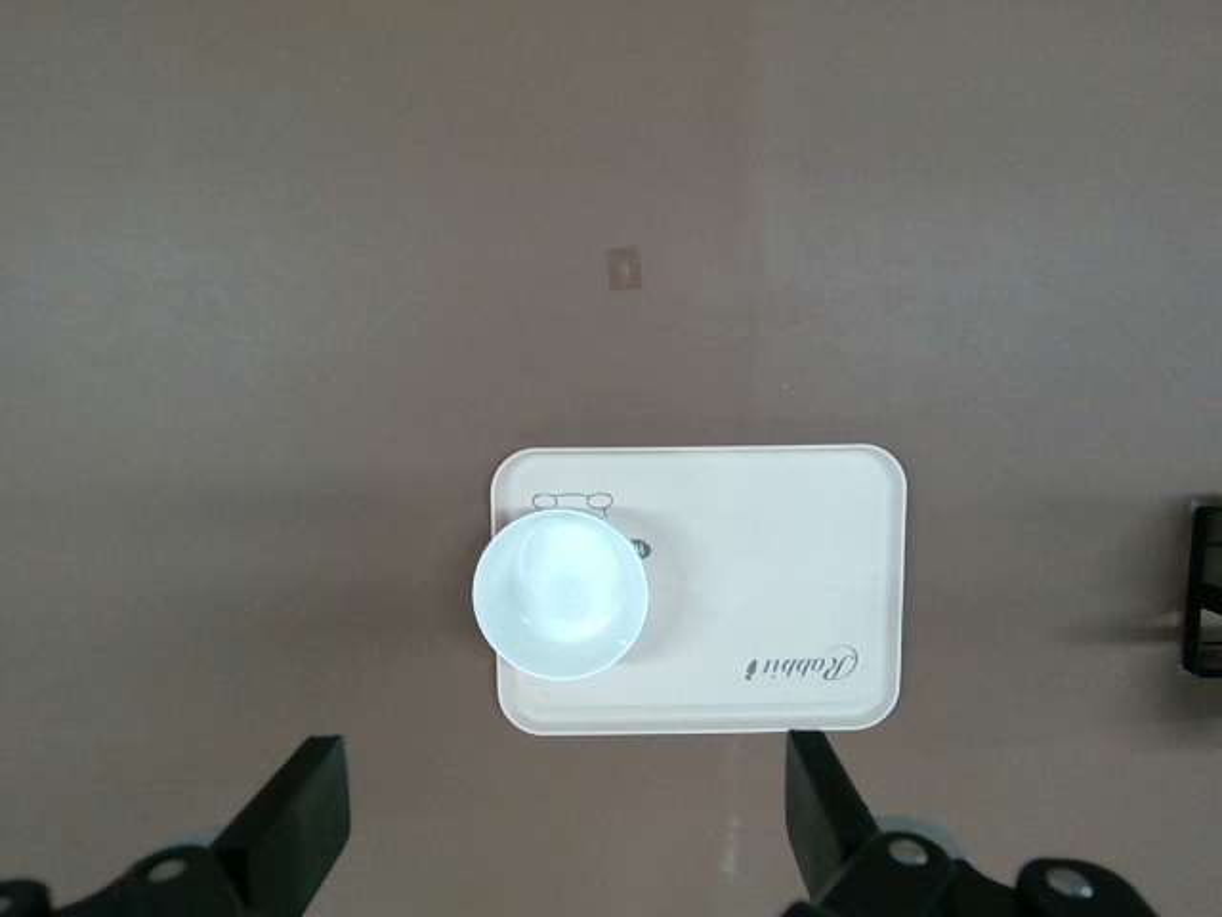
which way does the white bowl at (558, 591) need to move to get to the cream rectangular tray at (770, 545)? left or right?
A. left
B. right
B
Is the width of the white bowl at (558, 591) shorter than 0.06 m?
A. Yes
B. No
B
